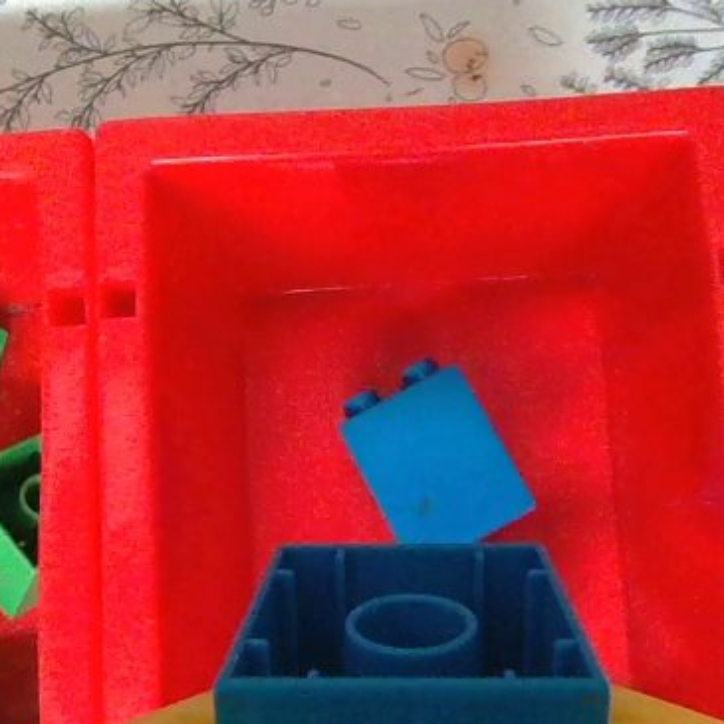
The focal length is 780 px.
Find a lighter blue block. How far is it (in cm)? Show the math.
Position in the image: (439, 461)
Endpoints: (372, 493), (494, 426)
Apparent size = sqrt((494 - 372)^2 + (493 - 426)^2) = 139 px
True size: about 3.2 cm
Distance = focal length * true size / apparent size = 780 * 3.2 / 139 = 18.0 cm
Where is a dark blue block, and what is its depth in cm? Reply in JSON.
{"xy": [413, 711], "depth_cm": 6.3}
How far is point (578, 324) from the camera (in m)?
0.21
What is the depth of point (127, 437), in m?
0.14
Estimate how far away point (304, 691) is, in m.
0.06
